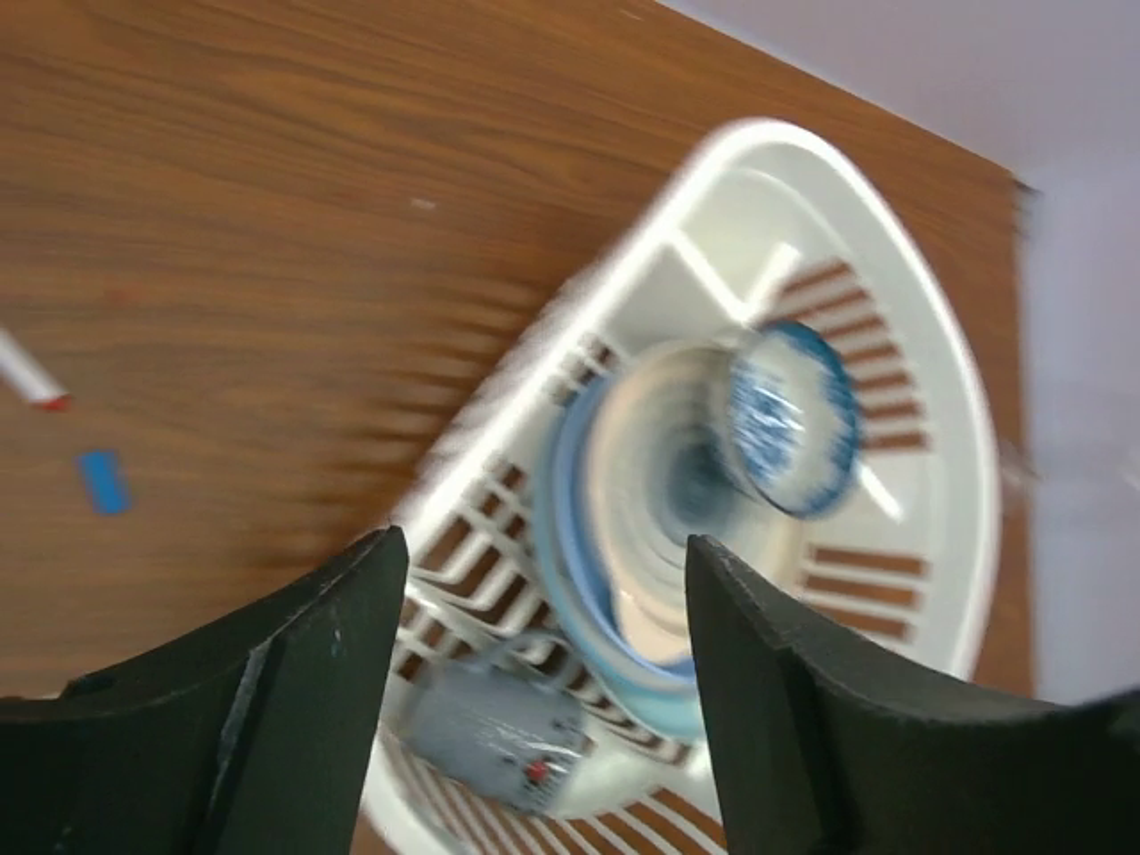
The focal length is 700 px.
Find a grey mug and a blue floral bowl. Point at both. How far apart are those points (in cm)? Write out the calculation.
Grey mug: pixel (501, 731), depth ~ 36.0 cm
Blue floral bowl: pixel (786, 408), depth ~ 46.7 cm
Gap across the image ~ 24.8 cm
Depth gap = 46.7 - 36.0 = 10.7 cm
Total distance = sqrt(gap across the image**2 + depth gap**2) = sqrt(24.8**2 + 10.7**2) = 27.0 cm
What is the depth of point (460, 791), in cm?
36.0
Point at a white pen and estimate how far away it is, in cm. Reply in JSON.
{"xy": [38, 387], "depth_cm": 31.7}
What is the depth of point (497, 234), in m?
0.454
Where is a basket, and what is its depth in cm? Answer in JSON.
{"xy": [766, 230], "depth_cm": 42.9}
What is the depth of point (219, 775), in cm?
7.0
